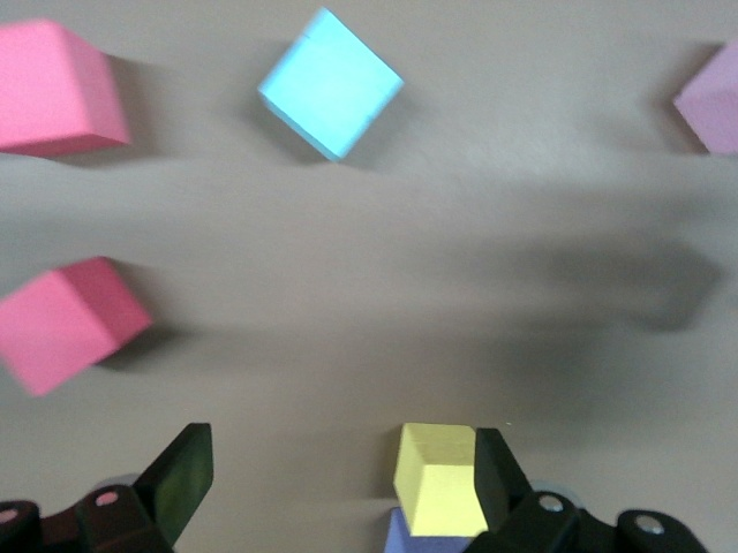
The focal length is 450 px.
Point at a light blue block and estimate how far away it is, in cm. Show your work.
Location: (329, 86)
Endpoints: (287, 51), (372, 120)
Size in pixels = √((372 − 287)² + (120 − 51)²) = 109 px
Real size ≈ 6.3 cm
Distance = focal length × real size ÷ size in pixels = 450 × 6.3 ÷ 109 = 26.0 cm
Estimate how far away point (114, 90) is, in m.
0.30
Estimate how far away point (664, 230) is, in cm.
38.3
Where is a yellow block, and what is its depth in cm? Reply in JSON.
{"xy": [434, 475], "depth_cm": 32.5}
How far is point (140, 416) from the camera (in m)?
0.35
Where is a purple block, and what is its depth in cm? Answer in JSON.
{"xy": [706, 103], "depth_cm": 33.9}
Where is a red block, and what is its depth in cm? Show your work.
Location: (75, 313)
Endpoints: (38, 278), (92, 363)
Size in pixels = √((92 − 38)² + (363 − 278)²) = 101 px
Real size ≈ 6.0 cm
Distance = focal length × real size ÷ size in pixels = 450 × 6.0 ÷ 101 = 26.7 cm
